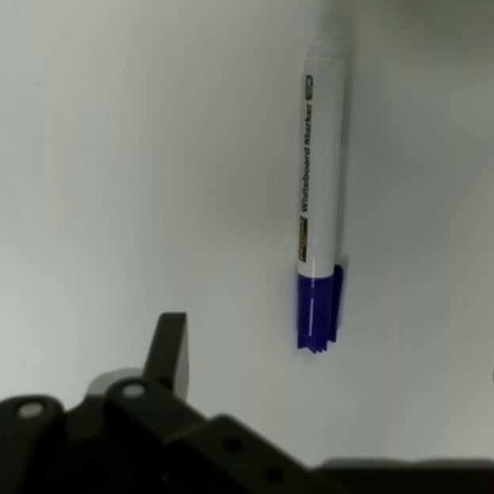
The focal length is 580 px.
Operator: How far is the whiteboard marker from me, looking through this camera? (in cm)
Robot: 23.2
Operator: need width of the whiteboard marker
(in cm)
Robot: 1.6
Operator: What size is the whiteboard marker along its longest edge? (in cm)
Robot: 14.0
